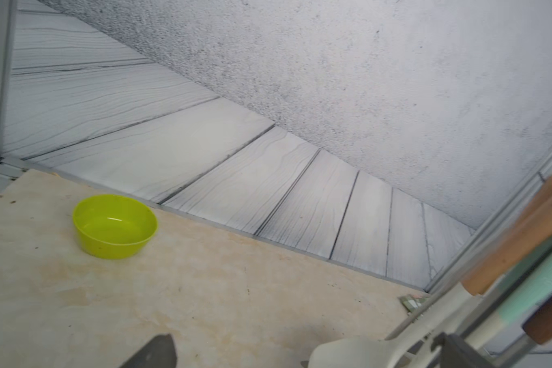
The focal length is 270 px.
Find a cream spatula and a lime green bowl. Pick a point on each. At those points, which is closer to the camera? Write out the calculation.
Cream spatula: at (345, 359), depth ≈ 33.7 cm
Lime green bowl: at (114, 227), depth ≈ 45.3 cm
Depths: 33.7 < 45.3
Closer: cream spatula
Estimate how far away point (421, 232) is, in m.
0.821
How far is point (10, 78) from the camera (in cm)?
39.7
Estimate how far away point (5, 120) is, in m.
0.419
